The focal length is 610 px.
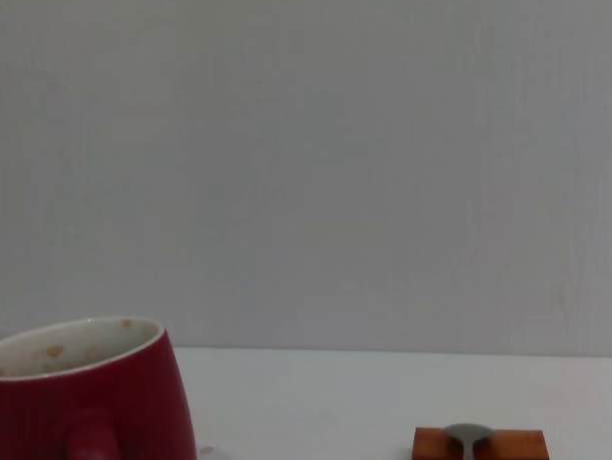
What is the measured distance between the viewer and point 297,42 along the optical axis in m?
0.405

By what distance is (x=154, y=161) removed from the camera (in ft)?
1.515

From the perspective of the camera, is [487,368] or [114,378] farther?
[487,368]

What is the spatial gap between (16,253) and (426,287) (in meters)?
0.347

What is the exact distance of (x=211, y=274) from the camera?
0.482 m

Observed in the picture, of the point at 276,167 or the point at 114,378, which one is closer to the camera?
the point at 114,378

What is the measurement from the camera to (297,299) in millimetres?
461

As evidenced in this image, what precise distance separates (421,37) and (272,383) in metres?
0.244

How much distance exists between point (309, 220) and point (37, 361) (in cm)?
21.4

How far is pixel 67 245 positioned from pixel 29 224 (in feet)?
0.120

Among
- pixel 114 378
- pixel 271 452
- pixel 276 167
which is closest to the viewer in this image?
pixel 114 378

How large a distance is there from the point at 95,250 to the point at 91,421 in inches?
12.04

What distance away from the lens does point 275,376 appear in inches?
16.52

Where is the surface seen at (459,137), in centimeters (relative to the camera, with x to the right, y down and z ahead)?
(9.9, -6.0, 39.3)

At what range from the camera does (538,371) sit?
389 mm

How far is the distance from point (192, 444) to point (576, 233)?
271 mm

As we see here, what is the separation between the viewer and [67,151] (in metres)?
0.480

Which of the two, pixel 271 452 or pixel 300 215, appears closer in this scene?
pixel 271 452

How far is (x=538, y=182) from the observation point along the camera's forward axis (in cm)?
38.8

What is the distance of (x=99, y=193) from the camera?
48.4 centimetres

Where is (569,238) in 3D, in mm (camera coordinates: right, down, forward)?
(169, 5, 392)

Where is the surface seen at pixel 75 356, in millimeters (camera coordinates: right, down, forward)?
(-107, 59, 287)

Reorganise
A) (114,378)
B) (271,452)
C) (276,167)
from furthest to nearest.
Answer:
(276,167)
(271,452)
(114,378)
